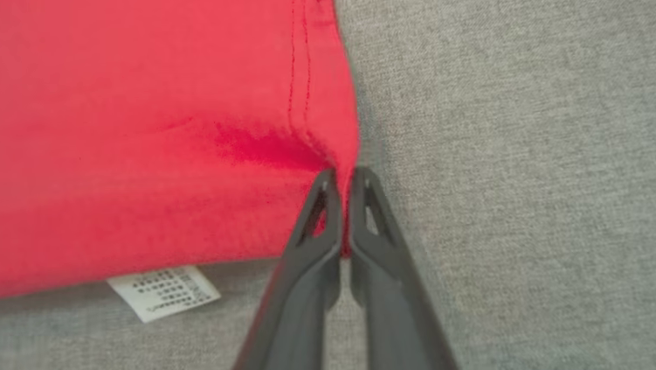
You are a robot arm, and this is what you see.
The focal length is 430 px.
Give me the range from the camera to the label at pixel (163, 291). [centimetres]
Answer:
15.9 centimetres.
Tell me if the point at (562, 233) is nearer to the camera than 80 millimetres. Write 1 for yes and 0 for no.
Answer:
0
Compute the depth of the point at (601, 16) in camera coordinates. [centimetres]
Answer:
15.3 centimetres.
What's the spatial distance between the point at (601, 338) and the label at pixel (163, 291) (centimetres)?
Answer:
14.3 centimetres.
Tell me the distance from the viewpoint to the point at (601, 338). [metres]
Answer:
0.129 metres.
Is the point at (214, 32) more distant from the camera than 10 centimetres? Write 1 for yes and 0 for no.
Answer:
1
